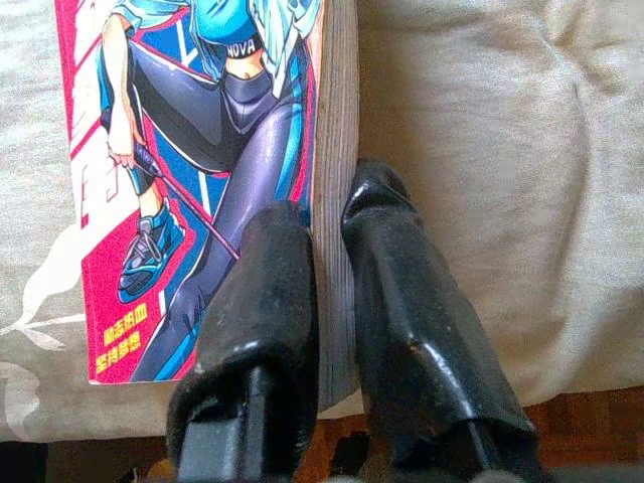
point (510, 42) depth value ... 0.14 m.
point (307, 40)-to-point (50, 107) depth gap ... 0.07 m.
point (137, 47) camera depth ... 0.15 m.
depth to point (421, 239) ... 0.07 m.
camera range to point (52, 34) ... 0.17 m.
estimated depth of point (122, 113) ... 0.16 m.
